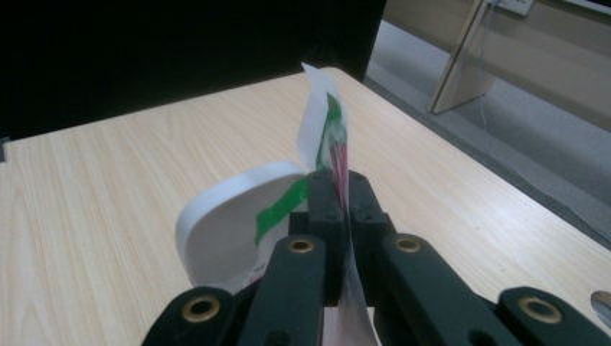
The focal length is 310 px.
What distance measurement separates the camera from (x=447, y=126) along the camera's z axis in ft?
5.984

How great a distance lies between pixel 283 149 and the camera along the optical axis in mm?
437

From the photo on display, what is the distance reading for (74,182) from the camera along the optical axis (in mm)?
354

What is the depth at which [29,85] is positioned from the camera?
54.5 centimetres

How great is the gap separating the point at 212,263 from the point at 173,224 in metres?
0.201

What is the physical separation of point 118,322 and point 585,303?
44.8 centimetres

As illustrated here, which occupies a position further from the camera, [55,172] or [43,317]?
[55,172]

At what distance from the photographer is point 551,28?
1.320m

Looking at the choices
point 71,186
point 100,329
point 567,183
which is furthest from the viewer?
point 567,183

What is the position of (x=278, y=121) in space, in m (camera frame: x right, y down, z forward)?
(-0.040, -0.078, 0.480)

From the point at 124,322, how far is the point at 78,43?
0.531 m

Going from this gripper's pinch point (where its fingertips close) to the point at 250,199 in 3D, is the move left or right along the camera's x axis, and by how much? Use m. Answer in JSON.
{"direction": "left", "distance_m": 0.033}

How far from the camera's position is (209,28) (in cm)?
73.7

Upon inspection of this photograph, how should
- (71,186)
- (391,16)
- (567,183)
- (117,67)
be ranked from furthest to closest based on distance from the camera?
(391,16)
(567,183)
(117,67)
(71,186)

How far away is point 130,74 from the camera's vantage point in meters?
0.645

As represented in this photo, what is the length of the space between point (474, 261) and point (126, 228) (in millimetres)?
372

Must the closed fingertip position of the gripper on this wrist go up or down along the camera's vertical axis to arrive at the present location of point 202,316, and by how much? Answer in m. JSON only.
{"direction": "down", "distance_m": 0.019}

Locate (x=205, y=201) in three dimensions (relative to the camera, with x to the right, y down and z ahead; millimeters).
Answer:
(-41, 12, 130)

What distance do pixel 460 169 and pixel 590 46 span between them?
1341 mm

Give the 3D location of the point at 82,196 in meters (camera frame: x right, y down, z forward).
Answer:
(-0.243, 0.026, 0.340)

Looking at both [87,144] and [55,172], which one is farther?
[87,144]

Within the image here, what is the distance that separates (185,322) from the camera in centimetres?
5.4

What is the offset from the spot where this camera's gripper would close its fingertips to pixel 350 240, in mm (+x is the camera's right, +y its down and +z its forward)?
(3, 11, -31)

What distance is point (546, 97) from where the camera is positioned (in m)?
1.453

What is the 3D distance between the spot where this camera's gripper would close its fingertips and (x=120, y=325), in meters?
0.244

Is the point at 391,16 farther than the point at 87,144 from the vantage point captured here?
Yes

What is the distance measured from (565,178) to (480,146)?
0.438 m
